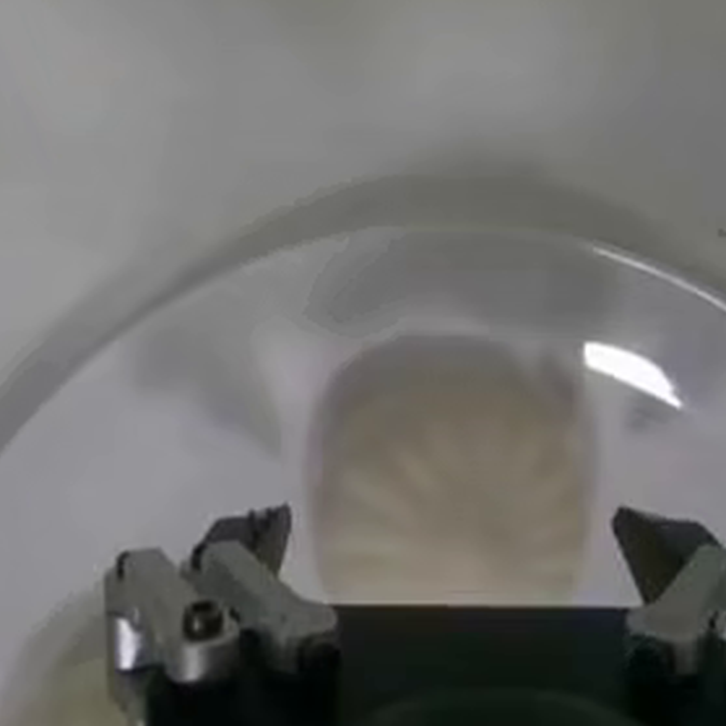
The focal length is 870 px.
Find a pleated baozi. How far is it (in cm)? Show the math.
Pixel: (451, 469)
Endpoints: (310, 470), (594, 470)
Size in the image = 594 - 310 = 284 px
Actual size ≈ 8.7 cm
Depth = focal length * actual size / size in the image = 870 * 8.7 / 284 = 26.7 cm
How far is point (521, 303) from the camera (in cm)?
25.7
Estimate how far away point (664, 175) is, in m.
0.28
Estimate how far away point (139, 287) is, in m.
0.26
